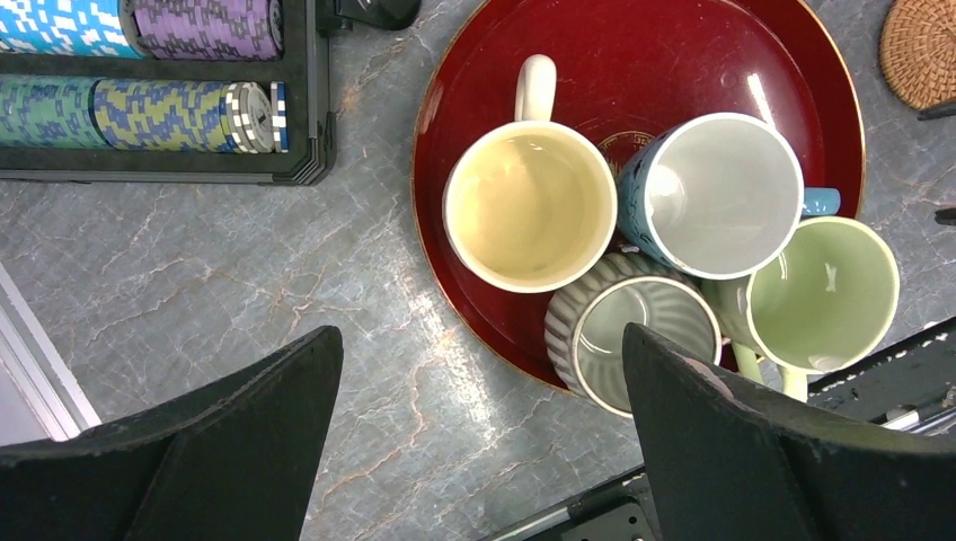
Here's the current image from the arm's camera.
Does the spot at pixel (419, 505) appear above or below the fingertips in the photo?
Below
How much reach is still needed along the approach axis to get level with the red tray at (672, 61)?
About 9.5 inches
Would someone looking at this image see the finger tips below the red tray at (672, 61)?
Yes
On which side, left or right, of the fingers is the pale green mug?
Right
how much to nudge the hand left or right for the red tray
Right: 5.2 inches
